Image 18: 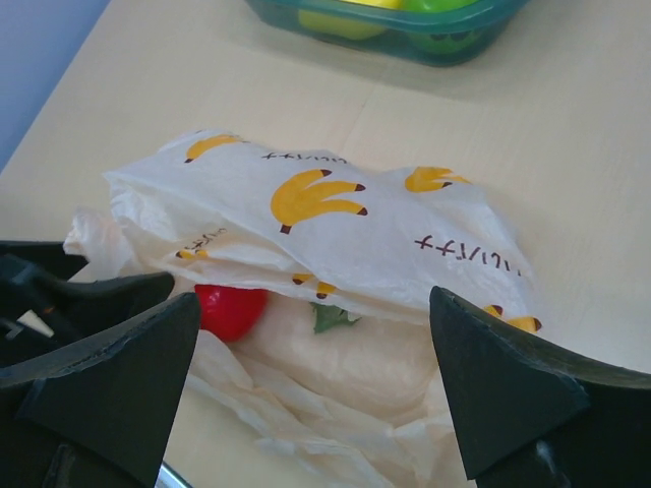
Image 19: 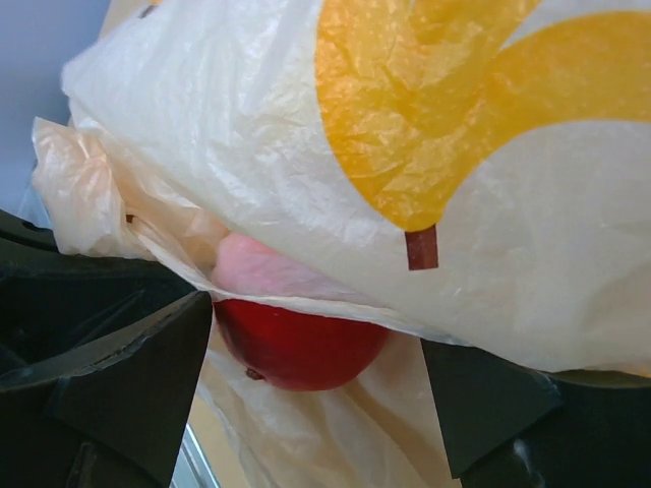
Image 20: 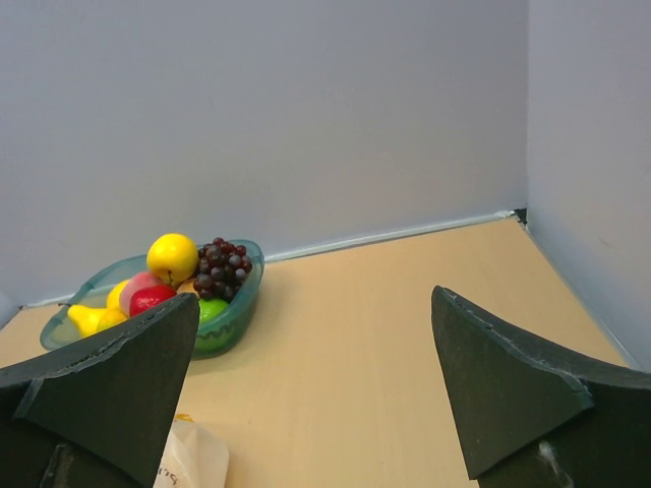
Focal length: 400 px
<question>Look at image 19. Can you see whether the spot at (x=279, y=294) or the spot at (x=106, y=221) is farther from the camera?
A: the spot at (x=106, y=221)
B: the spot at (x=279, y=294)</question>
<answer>A</answer>
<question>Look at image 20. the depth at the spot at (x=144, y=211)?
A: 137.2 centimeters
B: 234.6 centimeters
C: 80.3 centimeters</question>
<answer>C</answer>
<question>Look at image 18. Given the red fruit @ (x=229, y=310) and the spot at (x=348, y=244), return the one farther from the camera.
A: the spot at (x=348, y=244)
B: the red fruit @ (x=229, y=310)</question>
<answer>B</answer>
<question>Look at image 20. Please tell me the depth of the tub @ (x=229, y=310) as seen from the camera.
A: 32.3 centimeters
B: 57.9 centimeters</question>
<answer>B</answer>
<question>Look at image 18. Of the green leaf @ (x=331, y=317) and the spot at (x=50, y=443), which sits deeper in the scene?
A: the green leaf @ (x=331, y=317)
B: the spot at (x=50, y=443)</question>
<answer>A</answer>
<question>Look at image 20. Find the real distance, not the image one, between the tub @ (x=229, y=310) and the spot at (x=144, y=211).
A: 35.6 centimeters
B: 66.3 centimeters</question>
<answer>A</answer>
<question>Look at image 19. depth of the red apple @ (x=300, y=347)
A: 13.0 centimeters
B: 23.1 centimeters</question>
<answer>A</answer>
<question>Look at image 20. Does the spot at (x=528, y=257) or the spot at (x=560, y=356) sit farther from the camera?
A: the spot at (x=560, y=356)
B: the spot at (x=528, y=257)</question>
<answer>B</answer>
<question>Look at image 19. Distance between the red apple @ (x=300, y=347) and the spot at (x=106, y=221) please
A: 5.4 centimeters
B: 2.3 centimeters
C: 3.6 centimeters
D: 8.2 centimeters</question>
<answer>D</answer>
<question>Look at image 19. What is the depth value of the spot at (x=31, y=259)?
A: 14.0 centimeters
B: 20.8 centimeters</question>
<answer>A</answer>
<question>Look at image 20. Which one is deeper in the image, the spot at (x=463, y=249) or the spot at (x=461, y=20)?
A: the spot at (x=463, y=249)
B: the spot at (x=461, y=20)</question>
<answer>A</answer>
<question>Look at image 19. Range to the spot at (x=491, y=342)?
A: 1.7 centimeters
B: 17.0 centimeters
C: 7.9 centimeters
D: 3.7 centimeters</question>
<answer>C</answer>
